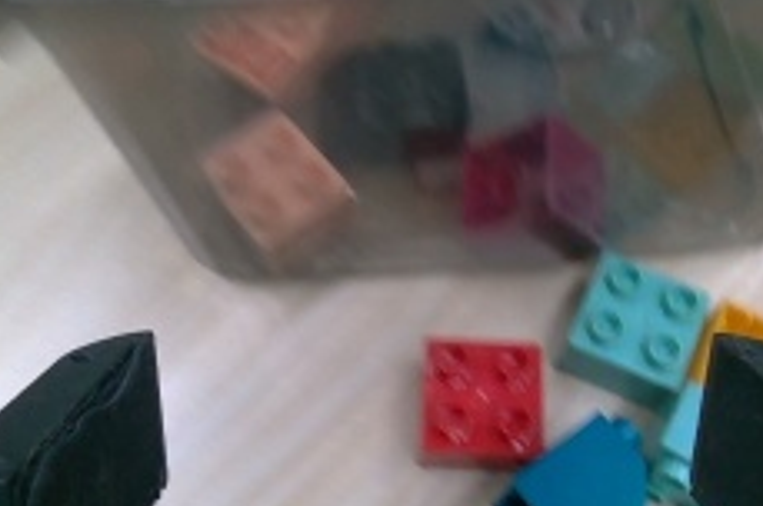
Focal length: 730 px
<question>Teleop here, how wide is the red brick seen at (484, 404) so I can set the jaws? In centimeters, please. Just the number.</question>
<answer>3.2</answer>
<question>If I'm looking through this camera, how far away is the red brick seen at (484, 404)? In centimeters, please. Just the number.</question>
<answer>19.1</answer>
